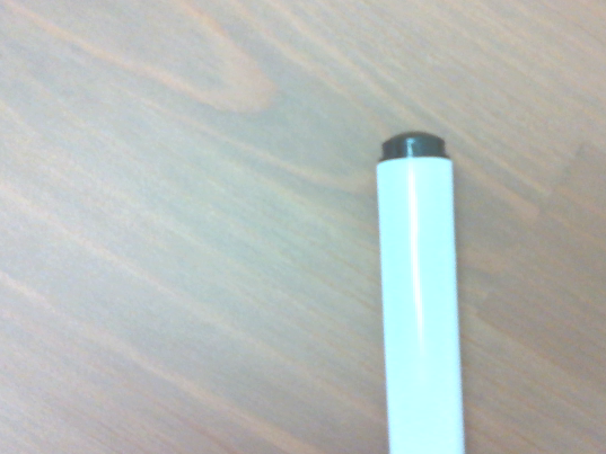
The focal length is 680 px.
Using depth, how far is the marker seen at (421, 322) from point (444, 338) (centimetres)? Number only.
0.6

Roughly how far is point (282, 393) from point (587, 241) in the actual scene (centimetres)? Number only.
7.2

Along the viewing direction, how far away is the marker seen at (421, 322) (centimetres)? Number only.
13.0

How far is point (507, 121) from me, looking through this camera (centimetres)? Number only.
14.6

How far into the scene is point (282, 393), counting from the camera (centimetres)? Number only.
14.1

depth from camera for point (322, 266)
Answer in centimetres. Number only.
14.2

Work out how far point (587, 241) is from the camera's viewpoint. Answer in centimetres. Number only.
14.6

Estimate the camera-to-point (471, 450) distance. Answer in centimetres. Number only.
14.3

